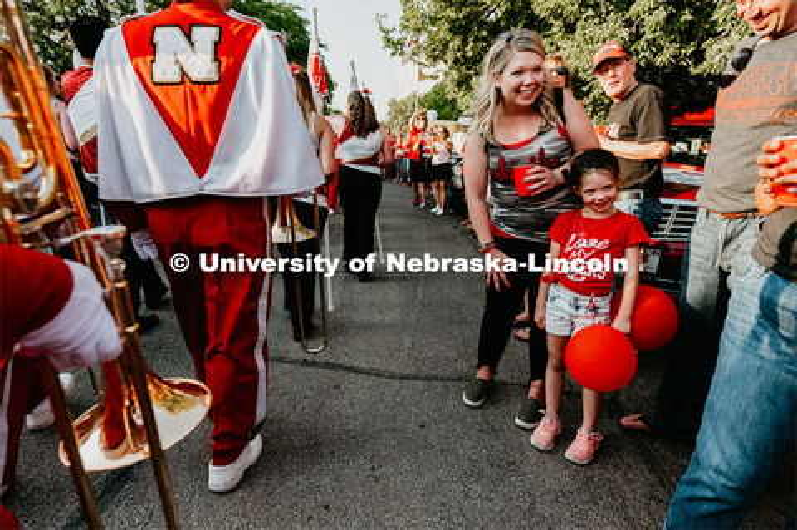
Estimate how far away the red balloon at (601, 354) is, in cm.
191.5
